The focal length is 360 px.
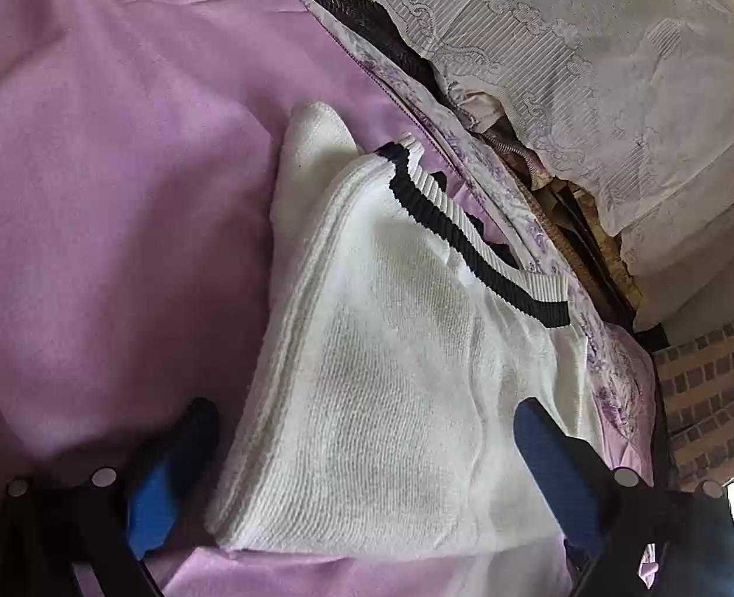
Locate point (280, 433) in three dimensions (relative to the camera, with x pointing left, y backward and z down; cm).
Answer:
(2.1, -8.3, 3.3)

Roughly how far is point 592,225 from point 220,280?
68.2 cm

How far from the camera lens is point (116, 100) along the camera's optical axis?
0.312ft

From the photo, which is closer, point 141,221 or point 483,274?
point 141,221

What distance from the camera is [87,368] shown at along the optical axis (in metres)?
0.069

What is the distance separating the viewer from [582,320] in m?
0.413

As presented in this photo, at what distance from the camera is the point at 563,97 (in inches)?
16.22

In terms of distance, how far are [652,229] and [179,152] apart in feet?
2.507

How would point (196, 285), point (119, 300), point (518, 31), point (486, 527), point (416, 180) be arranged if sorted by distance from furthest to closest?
point (518, 31), point (416, 180), point (486, 527), point (196, 285), point (119, 300)

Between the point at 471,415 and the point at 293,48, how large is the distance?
0.272m

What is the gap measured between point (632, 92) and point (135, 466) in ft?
2.172

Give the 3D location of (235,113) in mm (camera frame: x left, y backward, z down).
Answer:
(63, -148, -89)

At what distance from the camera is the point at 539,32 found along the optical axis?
35.7 centimetres

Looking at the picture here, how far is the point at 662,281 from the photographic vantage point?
0.657 metres

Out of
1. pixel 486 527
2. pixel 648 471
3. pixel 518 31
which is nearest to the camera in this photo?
pixel 486 527

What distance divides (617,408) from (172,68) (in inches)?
25.91

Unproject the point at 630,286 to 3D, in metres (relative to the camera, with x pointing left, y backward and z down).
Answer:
(-0.615, -0.673, -0.030)

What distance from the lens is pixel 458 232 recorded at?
247 mm

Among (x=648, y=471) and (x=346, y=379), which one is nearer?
(x=346, y=379)

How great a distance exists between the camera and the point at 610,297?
2.291 ft

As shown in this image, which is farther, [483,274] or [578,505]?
[483,274]

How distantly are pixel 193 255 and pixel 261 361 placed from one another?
4.5 cm

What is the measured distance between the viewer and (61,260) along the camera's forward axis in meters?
0.070
